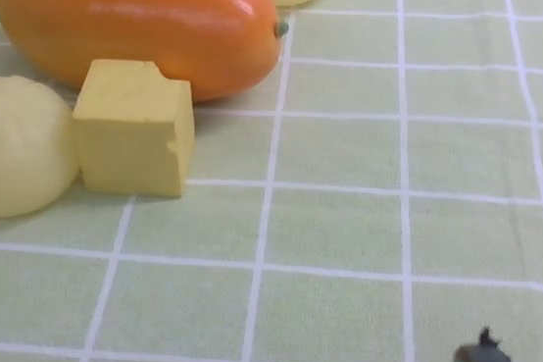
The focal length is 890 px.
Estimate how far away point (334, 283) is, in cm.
27.4
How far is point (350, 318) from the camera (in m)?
0.264
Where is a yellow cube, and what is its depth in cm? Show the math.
Location: (131, 112)
Endpoints: (129, 193), (136, 61)
Span in the image = sqrt((136 - 129)^2 + (193 - 61)^2) = 132 px
Actual span ≈ 4.5 cm
Distance from the camera = focal length * actual span / span in the image = 890 * 4.5 / 132 = 30.3 cm
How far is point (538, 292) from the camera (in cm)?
26.8
